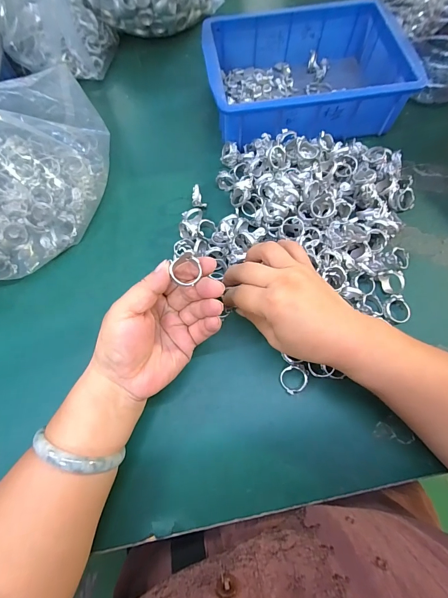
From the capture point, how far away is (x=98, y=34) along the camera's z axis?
0.448 m

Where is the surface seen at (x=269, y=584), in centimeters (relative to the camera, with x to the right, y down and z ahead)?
(2.7, 17.1, 18.6)

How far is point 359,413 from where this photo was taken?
29.0 cm

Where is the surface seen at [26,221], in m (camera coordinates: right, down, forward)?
(-0.217, -0.085, 0.325)

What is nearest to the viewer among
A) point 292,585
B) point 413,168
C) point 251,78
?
point 292,585

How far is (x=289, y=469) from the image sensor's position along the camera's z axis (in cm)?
26.9

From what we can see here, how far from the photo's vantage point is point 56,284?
1.094 ft

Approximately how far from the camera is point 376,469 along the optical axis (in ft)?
0.891

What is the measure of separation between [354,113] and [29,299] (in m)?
0.437

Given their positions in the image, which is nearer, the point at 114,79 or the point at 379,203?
the point at 379,203

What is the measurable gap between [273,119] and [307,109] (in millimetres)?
41

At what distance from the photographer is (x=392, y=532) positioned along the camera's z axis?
0.205 meters

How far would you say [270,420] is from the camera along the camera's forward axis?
0.282 metres

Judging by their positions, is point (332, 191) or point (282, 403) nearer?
point (282, 403)

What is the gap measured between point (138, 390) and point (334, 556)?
0.539 ft

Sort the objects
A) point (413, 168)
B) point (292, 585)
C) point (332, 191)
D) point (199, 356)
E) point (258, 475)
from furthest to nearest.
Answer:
point (413, 168)
point (332, 191)
point (199, 356)
point (258, 475)
point (292, 585)

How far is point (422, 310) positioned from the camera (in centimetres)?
32.0

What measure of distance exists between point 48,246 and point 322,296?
0.289 meters

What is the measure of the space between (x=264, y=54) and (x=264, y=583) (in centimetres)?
58.3

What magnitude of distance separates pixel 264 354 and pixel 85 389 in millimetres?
165

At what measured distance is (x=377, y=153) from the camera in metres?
0.367

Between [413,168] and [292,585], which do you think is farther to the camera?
[413,168]

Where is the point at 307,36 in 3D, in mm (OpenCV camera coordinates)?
(116, -366, 418)
